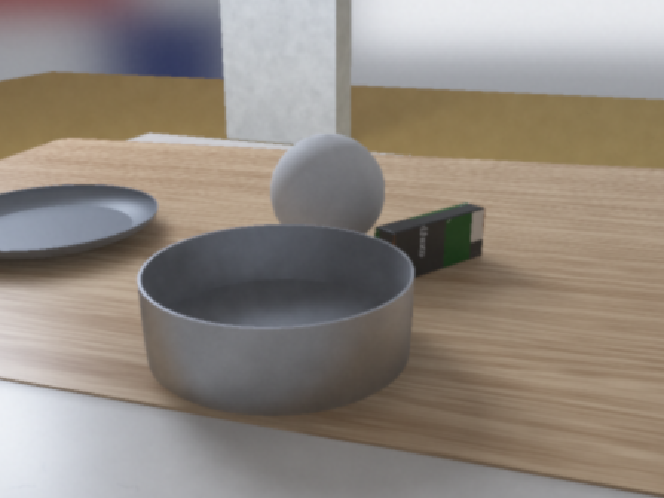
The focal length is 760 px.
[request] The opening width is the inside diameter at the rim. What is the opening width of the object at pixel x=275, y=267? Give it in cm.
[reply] 11.4
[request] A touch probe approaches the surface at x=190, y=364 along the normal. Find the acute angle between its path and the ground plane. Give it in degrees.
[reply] 1
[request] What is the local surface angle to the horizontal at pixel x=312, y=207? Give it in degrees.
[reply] 89
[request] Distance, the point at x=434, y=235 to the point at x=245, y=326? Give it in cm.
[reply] 12.5
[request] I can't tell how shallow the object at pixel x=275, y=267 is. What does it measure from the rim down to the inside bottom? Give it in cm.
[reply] 2.9
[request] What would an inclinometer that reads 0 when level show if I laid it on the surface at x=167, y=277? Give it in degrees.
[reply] 89
